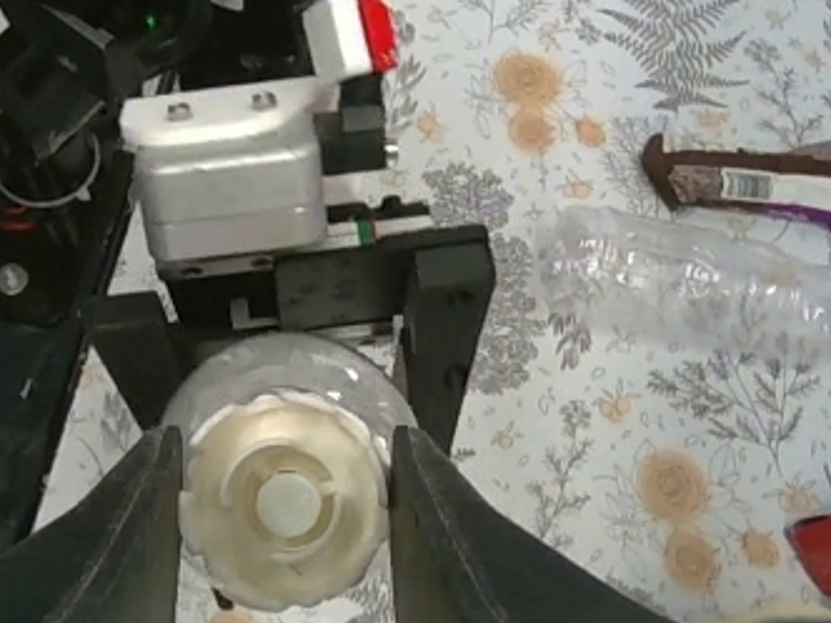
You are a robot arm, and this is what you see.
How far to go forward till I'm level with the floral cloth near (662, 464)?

0.212 m

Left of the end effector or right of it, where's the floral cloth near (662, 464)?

right

